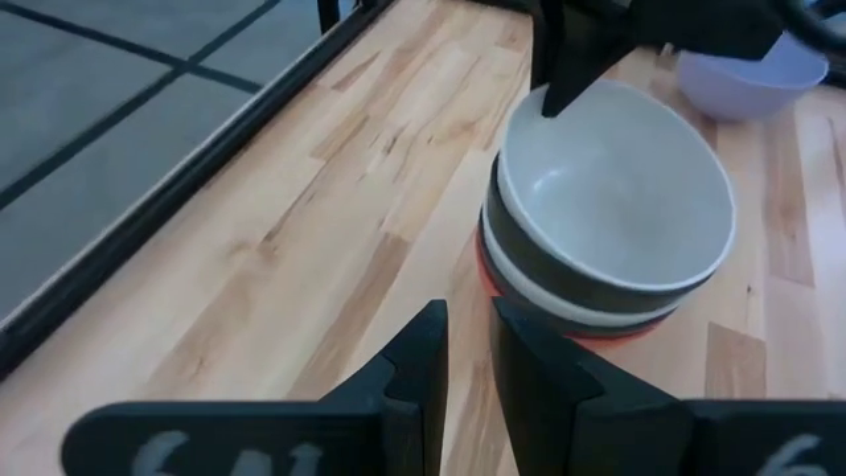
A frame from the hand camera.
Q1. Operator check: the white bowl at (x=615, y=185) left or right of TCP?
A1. Right, I think.

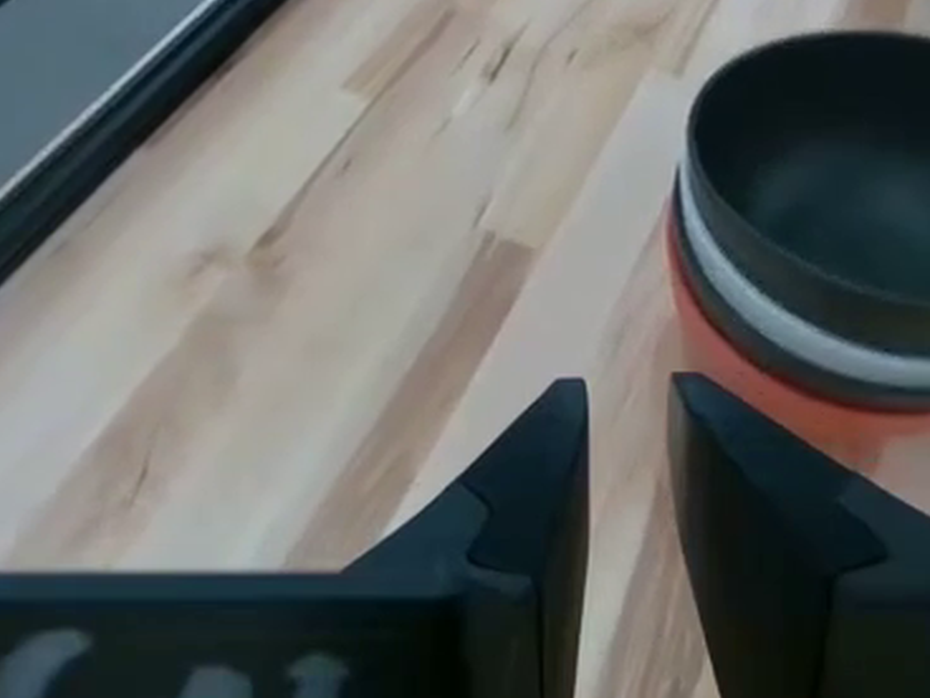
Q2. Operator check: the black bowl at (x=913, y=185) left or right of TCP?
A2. Right, I think.

